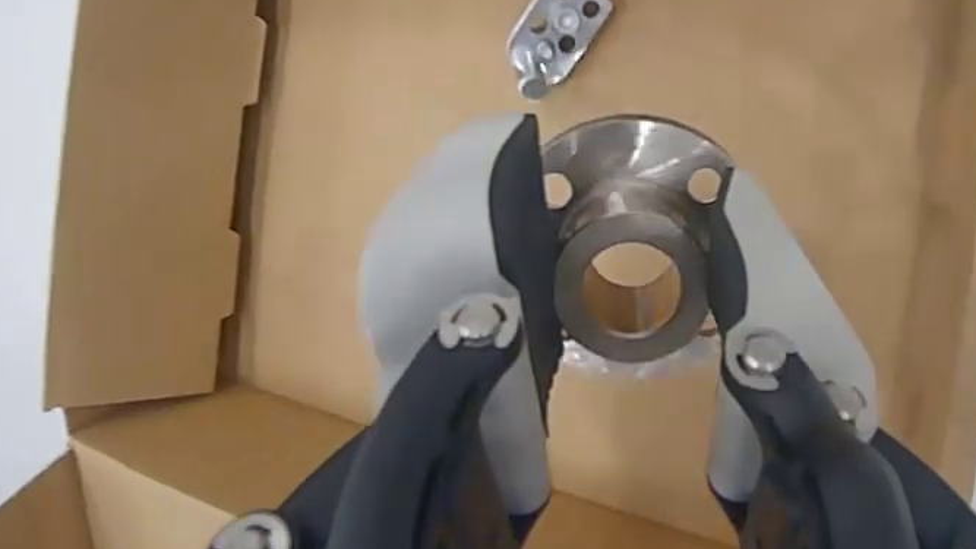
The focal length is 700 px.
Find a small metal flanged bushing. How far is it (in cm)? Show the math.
Pixel: (640, 182)
Edges: (632, 115), (654, 360)
Span in pixels = √((654 − 632)² + (360 − 115)²) = 246 px
Real span ≈ 4.7 cm
Distance = focal length × real span / span in pixels = 700 × 4.7 / 246 = 13.4 cm
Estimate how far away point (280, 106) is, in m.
0.309
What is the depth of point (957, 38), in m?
0.213
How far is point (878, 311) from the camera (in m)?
0.223
